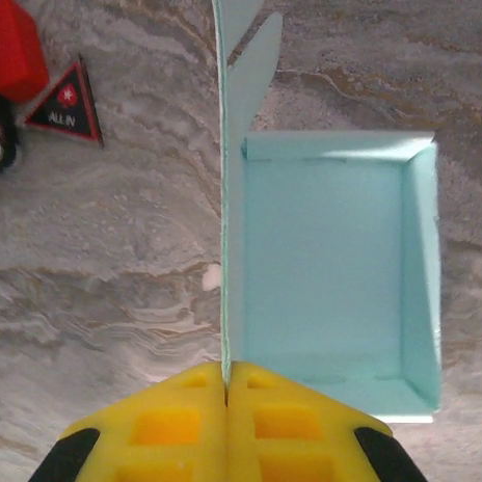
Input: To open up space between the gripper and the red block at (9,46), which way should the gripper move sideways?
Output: right
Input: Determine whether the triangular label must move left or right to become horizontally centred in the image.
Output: right
